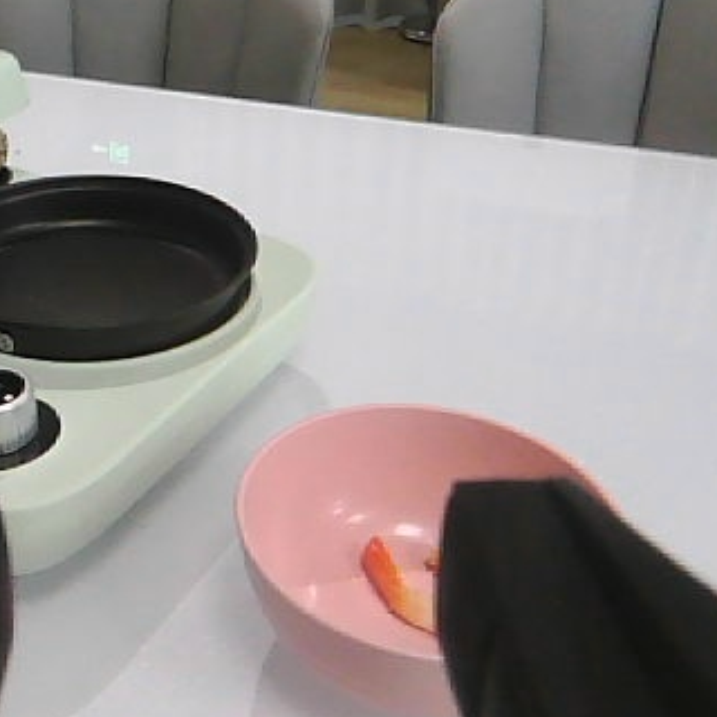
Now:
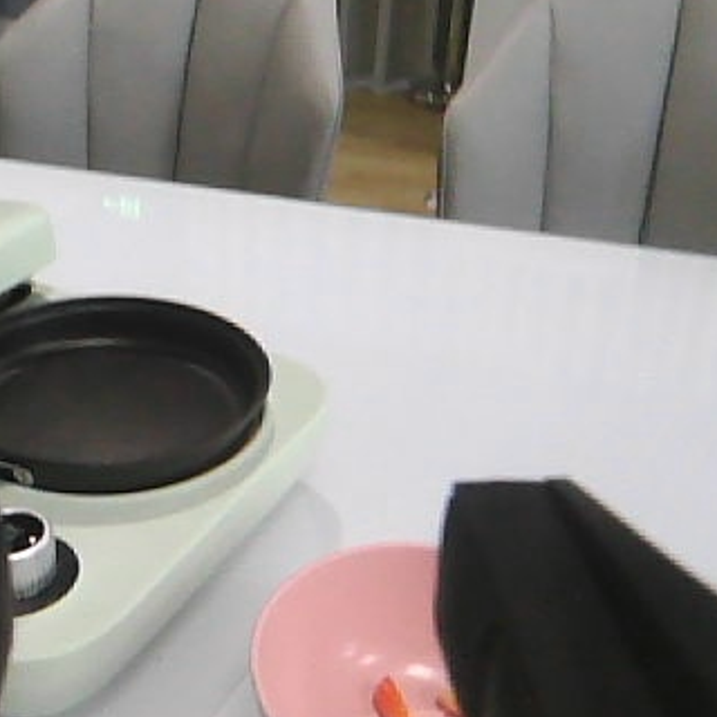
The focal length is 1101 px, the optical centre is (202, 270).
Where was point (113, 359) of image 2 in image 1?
[96, 238]
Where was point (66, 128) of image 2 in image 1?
[50, 39]
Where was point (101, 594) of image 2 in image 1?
[84, 451]
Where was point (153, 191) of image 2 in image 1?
[140, 95]
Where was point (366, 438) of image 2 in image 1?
[355, 321]
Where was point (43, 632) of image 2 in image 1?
[26, 485]
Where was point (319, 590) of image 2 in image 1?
[307, 447]
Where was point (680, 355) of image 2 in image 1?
[674, 244]
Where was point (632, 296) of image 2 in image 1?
[627, 190]
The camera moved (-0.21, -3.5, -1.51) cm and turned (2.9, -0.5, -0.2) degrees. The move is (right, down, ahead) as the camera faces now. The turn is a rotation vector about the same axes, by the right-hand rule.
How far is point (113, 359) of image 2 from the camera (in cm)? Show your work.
Same point in image 1: (96, 238)
Lens distortion: small
Corrected for the turn = (96, 238) rotated by (-2.9, 0.5, 0.2) degrees = (106, 293)
Parallax in y = 293 - 359 = -66 px
Pixels from centre = 293 - 270 = 23 px
Depth = (focal length * move down - pixels from centre * move ahead) / parallax = (1101 * (-3.5) - 23 * (-1.51)) / (-66) = (-3853.5 - (-34.73)) / (-66) = -3818.77 / (-66) = 57.9 cm
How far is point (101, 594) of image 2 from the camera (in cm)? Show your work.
Same point in image 1: (84, 451)
Lens distortion: small
Corrected for the turn = (84, 451) rotated by (-2.9, 0.5, 0.2) degrees = (92, 508)
Parallax in y = 508 - 594 = -86 px
Pixels from centre = 508 - 270 = 238 px
Depth = (focal length * move down - pixels from centre * move ahead) / parallax = (1101 * (-3.5) - 238 * (-1.51)) / (-86) = (-3853.5 - (-359.38)) / (-86) = -3494.12 / (-86) = 40.6 cm
